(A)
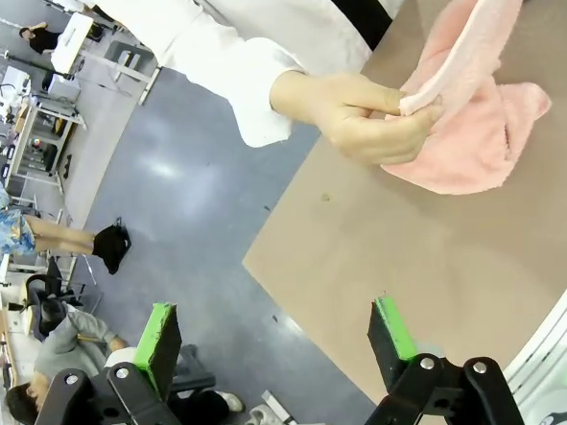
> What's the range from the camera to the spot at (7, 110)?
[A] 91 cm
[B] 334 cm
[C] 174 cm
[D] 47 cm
B
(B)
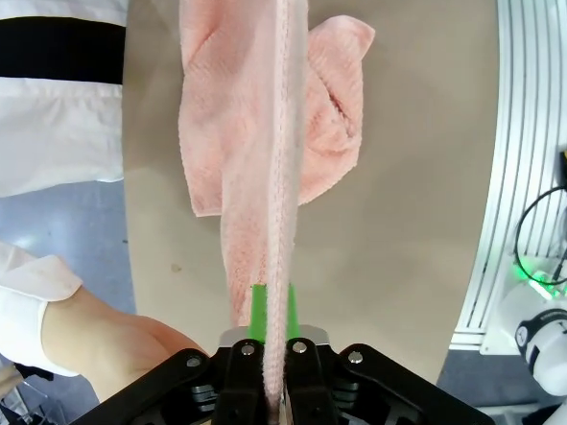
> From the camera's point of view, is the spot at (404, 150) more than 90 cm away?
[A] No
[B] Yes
A
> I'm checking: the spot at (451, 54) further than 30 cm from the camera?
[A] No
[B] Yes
B
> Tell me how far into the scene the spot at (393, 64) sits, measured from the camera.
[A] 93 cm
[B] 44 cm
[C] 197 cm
B
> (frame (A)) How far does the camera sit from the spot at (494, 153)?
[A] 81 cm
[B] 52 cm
B
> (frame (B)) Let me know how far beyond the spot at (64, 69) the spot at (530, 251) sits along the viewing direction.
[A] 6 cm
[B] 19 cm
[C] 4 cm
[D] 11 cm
B
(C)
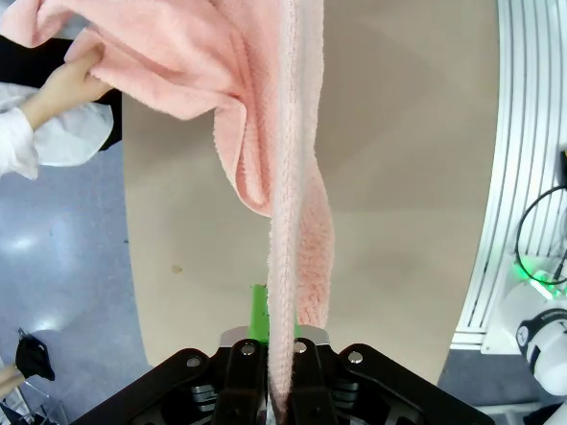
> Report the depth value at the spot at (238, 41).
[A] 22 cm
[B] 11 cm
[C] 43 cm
C
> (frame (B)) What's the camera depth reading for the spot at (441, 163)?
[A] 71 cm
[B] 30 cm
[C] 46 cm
C
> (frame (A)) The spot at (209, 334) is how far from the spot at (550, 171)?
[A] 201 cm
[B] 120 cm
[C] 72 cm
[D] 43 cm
A
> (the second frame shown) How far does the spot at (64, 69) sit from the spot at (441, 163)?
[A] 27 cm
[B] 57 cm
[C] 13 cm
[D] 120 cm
B
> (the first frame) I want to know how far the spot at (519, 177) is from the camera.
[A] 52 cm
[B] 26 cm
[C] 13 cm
A
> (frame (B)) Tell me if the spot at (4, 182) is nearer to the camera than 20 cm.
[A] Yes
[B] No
B
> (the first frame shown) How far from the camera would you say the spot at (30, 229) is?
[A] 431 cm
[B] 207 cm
B
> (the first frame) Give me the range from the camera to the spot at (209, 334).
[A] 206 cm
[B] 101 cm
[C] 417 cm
A
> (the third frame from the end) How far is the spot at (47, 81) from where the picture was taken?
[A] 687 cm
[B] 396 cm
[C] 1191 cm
B
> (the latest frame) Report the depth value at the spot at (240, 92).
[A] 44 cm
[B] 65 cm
A
